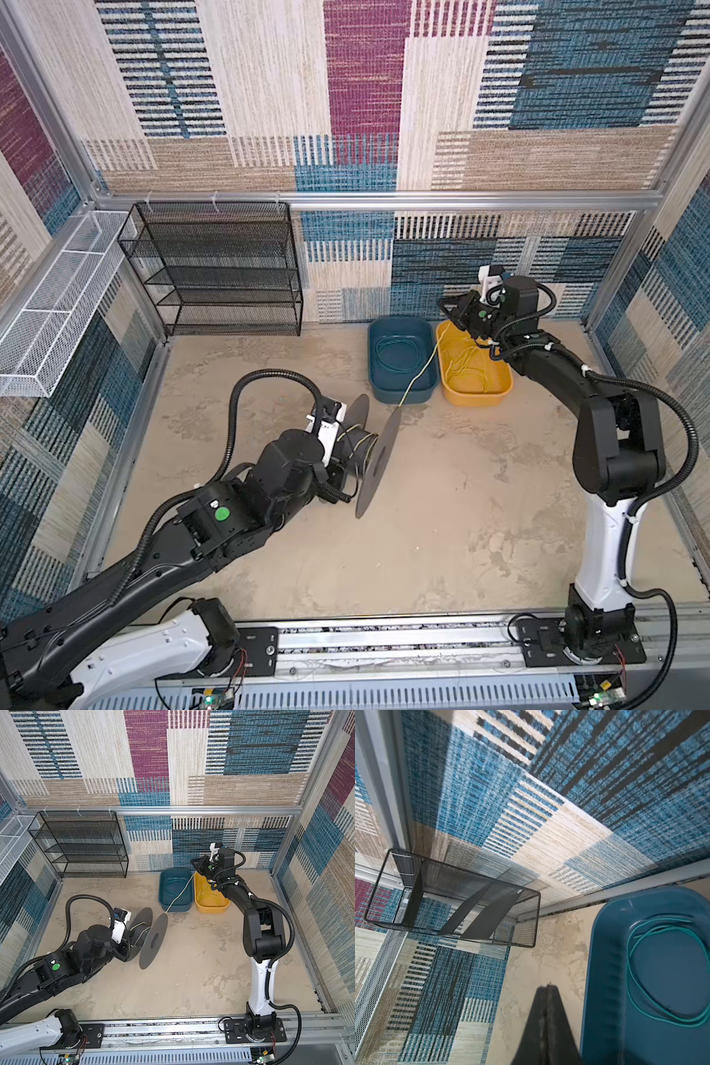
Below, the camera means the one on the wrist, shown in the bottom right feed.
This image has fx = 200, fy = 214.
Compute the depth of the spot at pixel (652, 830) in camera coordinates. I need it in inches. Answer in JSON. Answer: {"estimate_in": 10.1}
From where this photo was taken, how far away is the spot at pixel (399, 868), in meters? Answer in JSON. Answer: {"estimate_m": 0.466}
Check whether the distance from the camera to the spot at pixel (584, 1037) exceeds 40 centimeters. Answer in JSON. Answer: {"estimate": false}
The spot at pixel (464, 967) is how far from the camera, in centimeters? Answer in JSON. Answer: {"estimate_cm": 76.3}
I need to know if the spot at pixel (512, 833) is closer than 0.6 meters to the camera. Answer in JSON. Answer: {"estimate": true}
